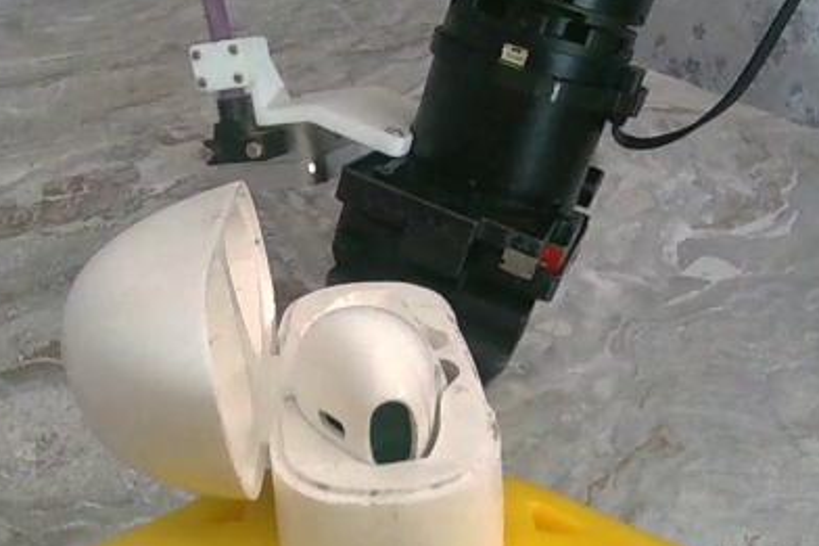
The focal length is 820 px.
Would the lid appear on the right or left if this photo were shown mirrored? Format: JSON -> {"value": "right"}
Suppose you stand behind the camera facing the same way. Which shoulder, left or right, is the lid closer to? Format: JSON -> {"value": "left"}
